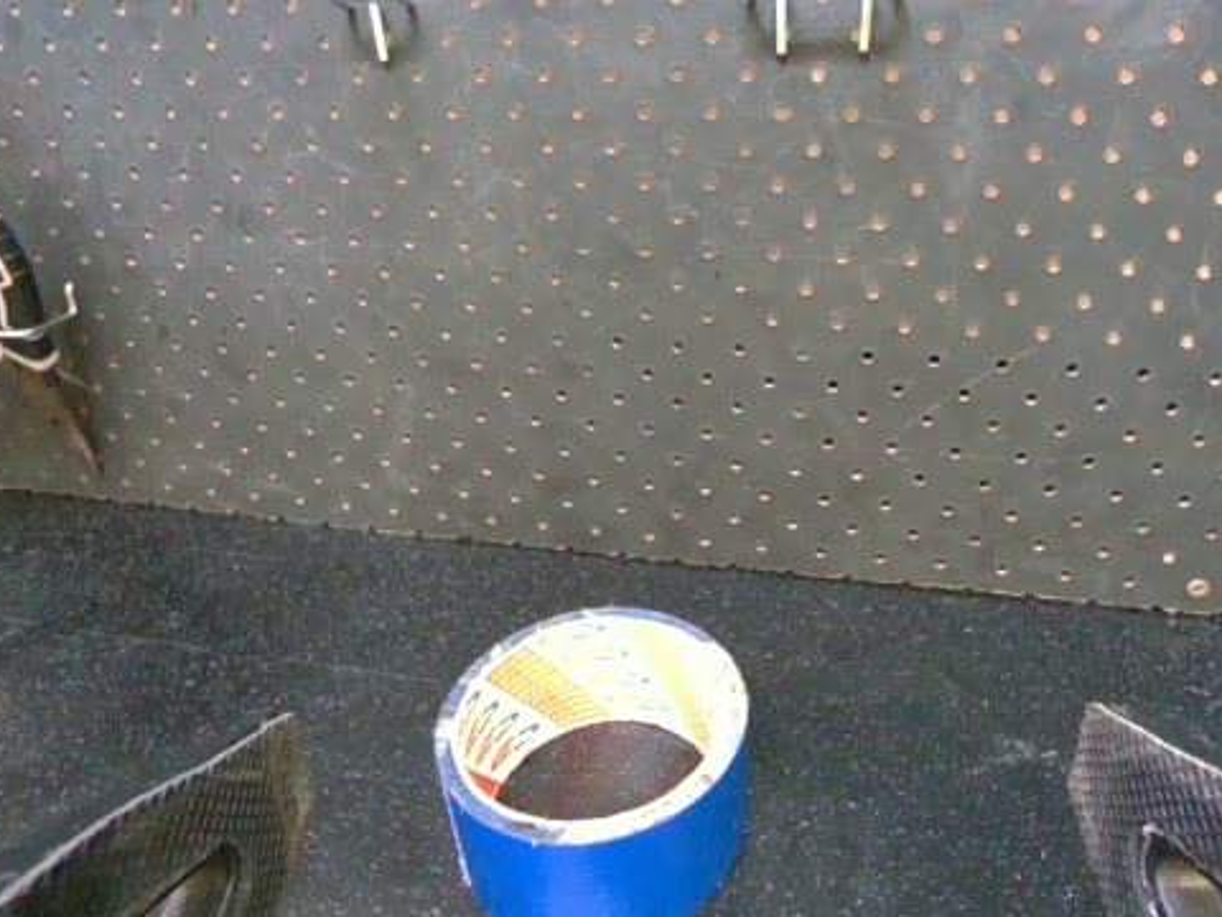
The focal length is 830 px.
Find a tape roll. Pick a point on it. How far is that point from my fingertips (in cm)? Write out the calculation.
Where the fingertips would meet: pixel (699, 714), depth: about 9.8 cm
Tape roll: pixel (589, 729), depth: about 29.3 cm
Forward = object depth - fingertip depth = 29.3 - 9.8 = 19.5 cm
Right of the fingertips: about -3.8 cm
Down from the fingertips: about 6.3 cm
Total distance = sqrt(forward^2 + right^2 + down^2) = sqrt(19.5^2 + (-3.8)^2 + 6.3^2) = 20.8 cm
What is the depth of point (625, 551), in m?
0.41
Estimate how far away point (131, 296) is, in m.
0.40
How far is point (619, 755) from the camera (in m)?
0.28
